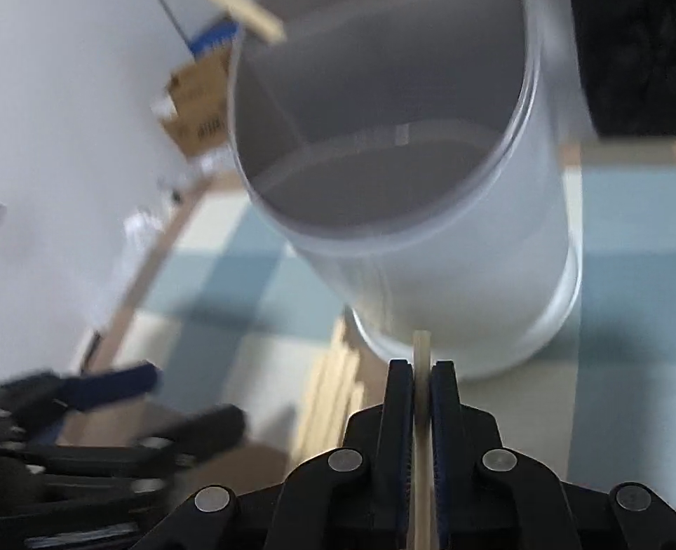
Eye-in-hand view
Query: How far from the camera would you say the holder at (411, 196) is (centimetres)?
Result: Somewhere near 12.1 cm.
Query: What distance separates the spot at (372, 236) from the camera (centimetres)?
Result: Estimated at 11.3 cm.
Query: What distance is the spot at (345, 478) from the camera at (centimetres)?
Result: 7.3 cm or so.
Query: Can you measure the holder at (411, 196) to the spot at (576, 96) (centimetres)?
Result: roughly 96.7 cm
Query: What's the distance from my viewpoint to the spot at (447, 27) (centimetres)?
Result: The depth is 11.8 cm.
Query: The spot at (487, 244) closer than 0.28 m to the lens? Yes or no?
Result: Yes.
